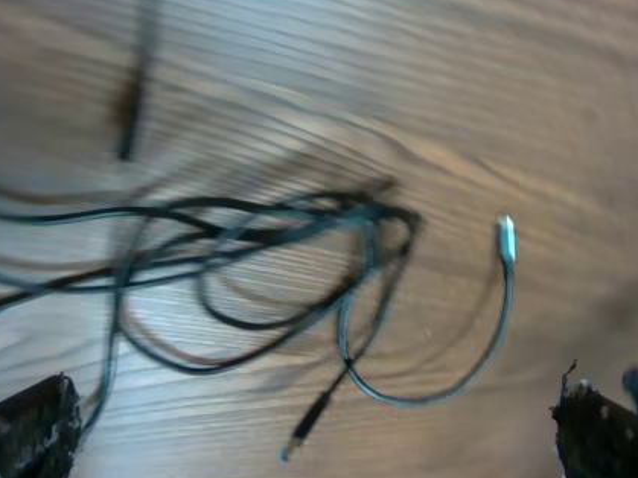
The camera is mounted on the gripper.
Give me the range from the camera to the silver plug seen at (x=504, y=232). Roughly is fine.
roughly 0.35 m

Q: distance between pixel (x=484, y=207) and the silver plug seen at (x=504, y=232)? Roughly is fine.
roughly 0.03 m

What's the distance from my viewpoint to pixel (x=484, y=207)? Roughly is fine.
roughly 0.33 m

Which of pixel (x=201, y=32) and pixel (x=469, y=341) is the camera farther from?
pixel (x=469, y=341)

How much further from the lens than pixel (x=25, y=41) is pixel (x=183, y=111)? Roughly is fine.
roughly 0.03 m

